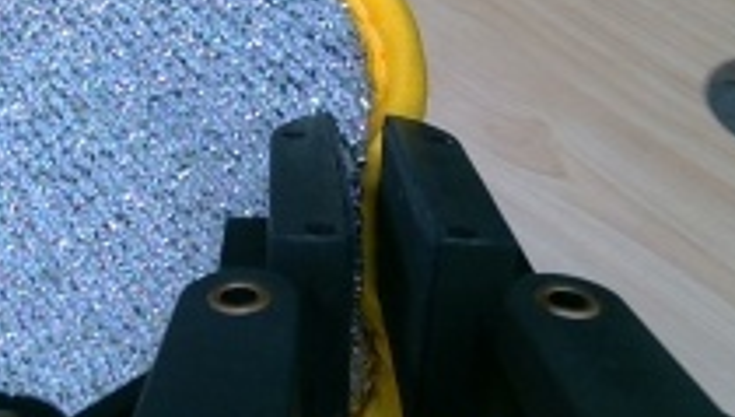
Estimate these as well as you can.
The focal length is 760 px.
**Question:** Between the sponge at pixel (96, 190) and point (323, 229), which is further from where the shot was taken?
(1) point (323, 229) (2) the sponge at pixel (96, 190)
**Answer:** (2) the sponge at pixel (96, 190)

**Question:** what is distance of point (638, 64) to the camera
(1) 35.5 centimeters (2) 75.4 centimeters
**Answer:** (1) 35.5 centimeters

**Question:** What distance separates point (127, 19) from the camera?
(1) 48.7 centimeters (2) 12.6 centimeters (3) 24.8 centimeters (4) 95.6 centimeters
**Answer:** (2) 12.6 centimeters

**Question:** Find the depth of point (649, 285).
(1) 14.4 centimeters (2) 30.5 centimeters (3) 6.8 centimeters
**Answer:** (2) 30.5 centimeters

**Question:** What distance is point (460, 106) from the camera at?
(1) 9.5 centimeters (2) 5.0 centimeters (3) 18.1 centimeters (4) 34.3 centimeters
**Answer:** (4) 34.3 centimeters

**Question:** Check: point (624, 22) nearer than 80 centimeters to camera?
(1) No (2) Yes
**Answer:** (2) Yes

